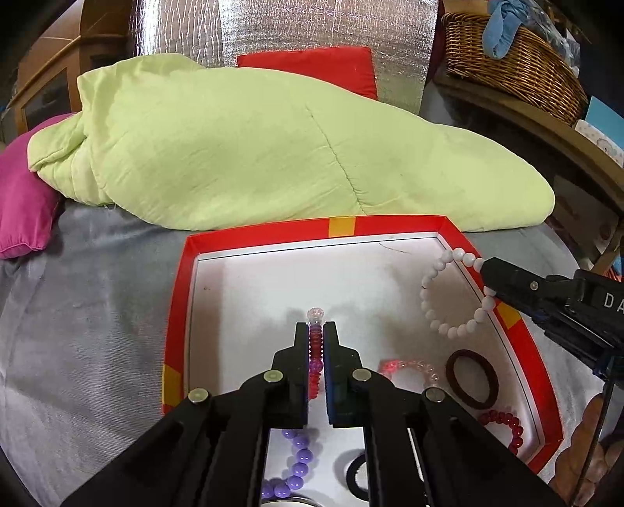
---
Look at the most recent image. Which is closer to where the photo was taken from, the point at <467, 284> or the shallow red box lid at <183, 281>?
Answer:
The shallow red box lid at <183, 281> is nearer the lens.
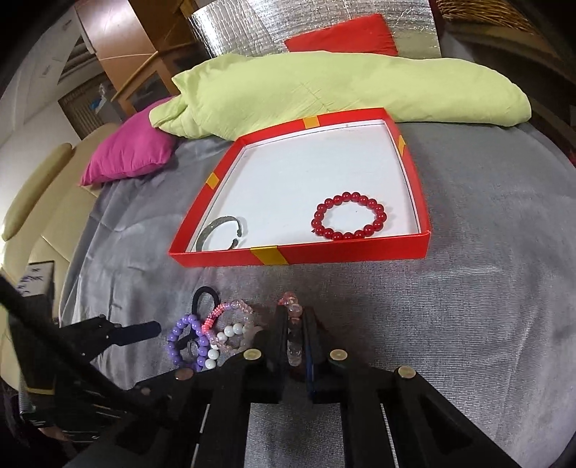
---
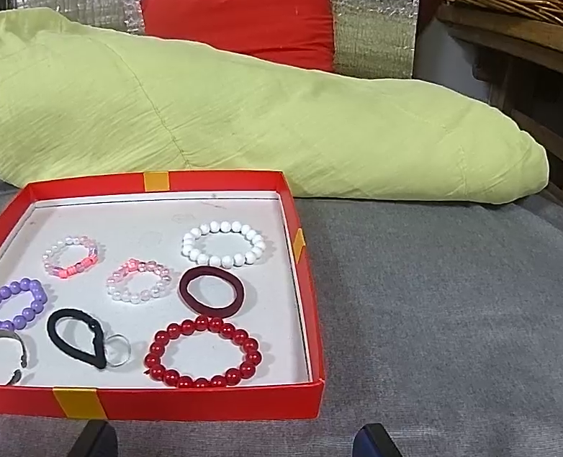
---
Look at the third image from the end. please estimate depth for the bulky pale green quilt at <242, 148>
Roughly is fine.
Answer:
Depth: 19 cm.
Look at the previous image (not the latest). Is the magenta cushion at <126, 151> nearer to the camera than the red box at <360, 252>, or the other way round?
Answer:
Pretty sure it's the red box.
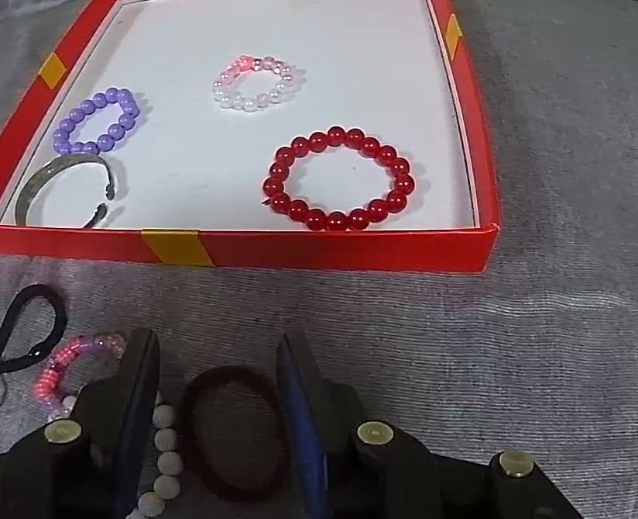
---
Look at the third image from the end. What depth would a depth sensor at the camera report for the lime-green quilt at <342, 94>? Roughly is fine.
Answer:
It's 30 cm away.
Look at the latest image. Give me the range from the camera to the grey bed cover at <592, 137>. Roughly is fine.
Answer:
24 cm, roughly.
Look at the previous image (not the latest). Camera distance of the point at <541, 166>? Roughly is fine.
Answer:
Close to 45 cm.
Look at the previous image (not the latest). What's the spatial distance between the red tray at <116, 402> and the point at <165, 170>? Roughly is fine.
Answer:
Roughly 30 cm.
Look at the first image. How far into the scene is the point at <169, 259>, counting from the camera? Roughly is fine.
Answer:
About 21 cm from the camera.
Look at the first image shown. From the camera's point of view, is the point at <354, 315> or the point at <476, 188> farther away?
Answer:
The farther one is the point at <476, 188>.
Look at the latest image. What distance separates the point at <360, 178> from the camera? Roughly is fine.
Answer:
The point at <360, 178> sits about 22 cm away.
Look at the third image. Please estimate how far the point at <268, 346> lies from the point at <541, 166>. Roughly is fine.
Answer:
Best guess: 39 cm.
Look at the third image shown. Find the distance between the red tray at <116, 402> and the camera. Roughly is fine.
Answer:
About 20 cm.
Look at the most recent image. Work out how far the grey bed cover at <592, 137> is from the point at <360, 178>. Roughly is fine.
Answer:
Around 15 cm.
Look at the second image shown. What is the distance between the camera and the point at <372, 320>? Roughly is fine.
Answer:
The point at <372, 320> sits about 14 cm away.
